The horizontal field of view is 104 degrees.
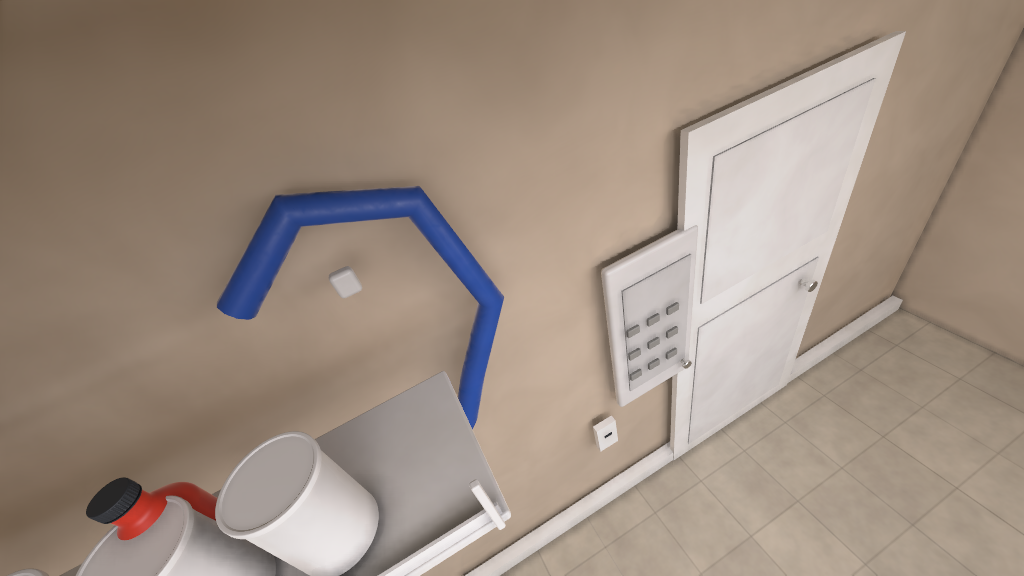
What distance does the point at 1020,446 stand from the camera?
201.5 cm

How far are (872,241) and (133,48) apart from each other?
9.918ft

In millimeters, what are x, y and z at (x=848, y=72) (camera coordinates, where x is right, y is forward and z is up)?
(1077, 1285, 689)

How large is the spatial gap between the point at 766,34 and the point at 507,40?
834 millimetres

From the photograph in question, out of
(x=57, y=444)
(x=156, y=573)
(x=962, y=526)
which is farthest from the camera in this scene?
(x=962, y=526)

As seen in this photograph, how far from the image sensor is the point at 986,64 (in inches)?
70.19

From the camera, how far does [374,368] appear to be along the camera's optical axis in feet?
3.854

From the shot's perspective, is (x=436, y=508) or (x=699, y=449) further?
(x=699, y=449)

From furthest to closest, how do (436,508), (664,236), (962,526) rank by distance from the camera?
(962,526) → (664,236) → (436,508)

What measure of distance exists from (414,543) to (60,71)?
0.901 m

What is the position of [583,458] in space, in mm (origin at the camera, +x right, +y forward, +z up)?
(362, 2032, -863)

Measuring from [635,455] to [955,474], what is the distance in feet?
5.004

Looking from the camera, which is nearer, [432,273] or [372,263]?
[372,263]

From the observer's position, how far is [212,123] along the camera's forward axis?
2.404ft

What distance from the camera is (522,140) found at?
1.012m

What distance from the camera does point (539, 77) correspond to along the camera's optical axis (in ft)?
3.115

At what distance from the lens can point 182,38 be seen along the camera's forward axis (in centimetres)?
66.1

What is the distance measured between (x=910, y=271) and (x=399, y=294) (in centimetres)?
325.6

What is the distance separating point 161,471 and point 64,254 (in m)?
0.629

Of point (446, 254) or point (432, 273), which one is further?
point (432, 273)

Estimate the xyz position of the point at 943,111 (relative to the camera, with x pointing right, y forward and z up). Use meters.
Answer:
(1.965, 1.828, 0.804)

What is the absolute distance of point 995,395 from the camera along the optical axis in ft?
7.259

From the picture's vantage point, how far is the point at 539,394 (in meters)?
1.592
